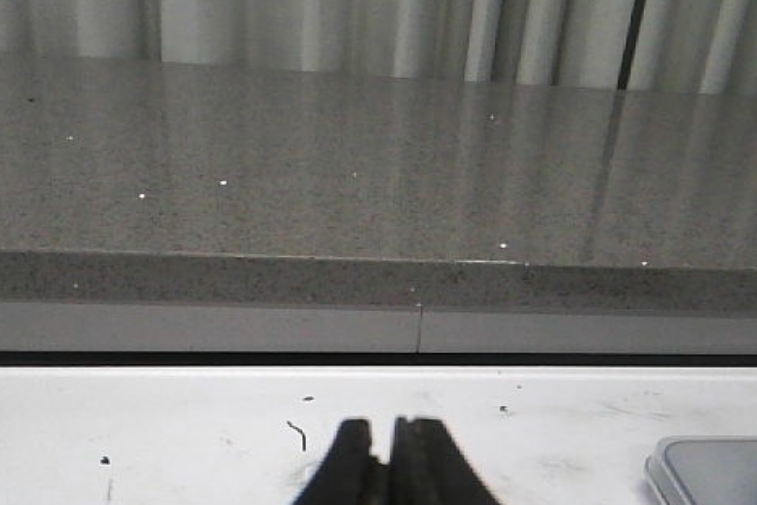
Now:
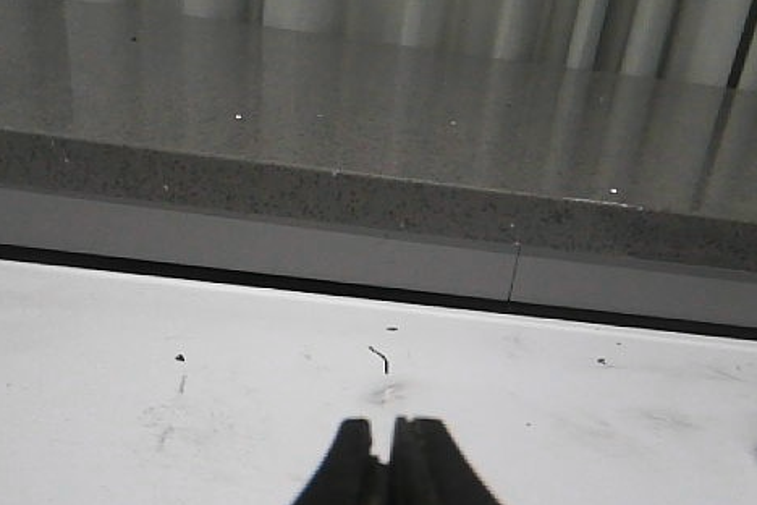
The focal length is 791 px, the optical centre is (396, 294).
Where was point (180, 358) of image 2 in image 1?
[105, 461]
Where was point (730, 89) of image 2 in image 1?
[620, 92]
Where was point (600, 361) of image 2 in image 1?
[502, 409]
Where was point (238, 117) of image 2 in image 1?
[142, 196]
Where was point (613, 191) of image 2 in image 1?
[504, 246]
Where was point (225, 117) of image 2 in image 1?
[130, 198]
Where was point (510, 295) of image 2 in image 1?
[417, 347]
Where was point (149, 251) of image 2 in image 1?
[66, 344]
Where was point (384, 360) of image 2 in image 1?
[301, 435]
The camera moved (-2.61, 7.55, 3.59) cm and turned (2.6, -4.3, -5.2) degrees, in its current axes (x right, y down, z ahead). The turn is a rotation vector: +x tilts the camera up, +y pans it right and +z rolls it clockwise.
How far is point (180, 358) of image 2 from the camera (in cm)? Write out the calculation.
Same point in image 1: (105, 461)
Lens distortion: small
Without the rotation = (105, 461) rotated by (-2.6, 4.3, 5.2) degrees = (153, 470)
Shift in y = 470 − 358 = 112 px
Pixels from centre = 470 − 294 = 176 px
Depth = (focal length × move down − pixels from centre × move ahead) / shift = (791 × 7.55 − 176 × 3.59) / 112 = (5972.05 − 631.84) / 112 = 5340.21 / 112 = 47.7 cm
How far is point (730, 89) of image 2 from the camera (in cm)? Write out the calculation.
Same point in image 1: (620, 92)
Lens distortion: small
Without the rotation = (620, 92) rotated by (-2.6, 4.3, 5.2) degrees = (699, 149)
Shift in y = 149 − 89 = 60 px
Pixels from centre = 149 − 294 = -145 px
Depth = (focal length × move down − pixels from centre × move ahead) / shift = (791 × 7.55 − (-145) × 3.59) / 60 = (5972.05 − (-520.55)) / 60 = 6492.6 / 60 = 108.2 cm
